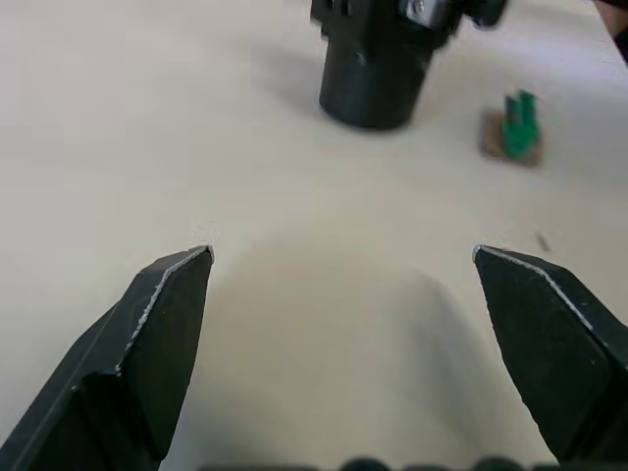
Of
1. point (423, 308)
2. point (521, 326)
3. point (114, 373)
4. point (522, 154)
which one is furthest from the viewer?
point (522, 154)

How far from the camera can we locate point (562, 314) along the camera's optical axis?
0.068 metres

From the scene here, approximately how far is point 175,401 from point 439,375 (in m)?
0.068

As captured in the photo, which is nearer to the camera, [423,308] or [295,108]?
[423,308]

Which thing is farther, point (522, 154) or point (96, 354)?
point (522, 154)

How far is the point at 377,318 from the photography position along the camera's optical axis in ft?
0.372

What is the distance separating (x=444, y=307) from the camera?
4.60 inches

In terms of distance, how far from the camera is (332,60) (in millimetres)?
171

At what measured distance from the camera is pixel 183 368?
7.6 cm

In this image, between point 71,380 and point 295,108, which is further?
point 295,108

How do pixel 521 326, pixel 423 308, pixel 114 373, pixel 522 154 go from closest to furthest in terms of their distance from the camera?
pixel 114 373 → pixel 521 326 → pixel 423 308 → pixel 522 154

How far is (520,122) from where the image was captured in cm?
20.4

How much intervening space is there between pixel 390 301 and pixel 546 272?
0.163 ft

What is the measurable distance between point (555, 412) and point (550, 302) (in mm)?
19

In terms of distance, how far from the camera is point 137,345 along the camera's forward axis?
0.061 m

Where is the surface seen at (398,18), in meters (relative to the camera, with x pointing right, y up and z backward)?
(0.031, 0.078, -0.138)

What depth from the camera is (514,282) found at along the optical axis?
0.083 meters

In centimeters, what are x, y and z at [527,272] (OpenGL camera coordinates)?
(4.4, -0.8, -7.9)

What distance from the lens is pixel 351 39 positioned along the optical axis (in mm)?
151

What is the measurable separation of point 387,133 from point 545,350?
0.142 metres

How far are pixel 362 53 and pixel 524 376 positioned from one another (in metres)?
0.130

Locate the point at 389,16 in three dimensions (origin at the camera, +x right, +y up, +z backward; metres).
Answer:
(0.027, 0.078, -0.138)
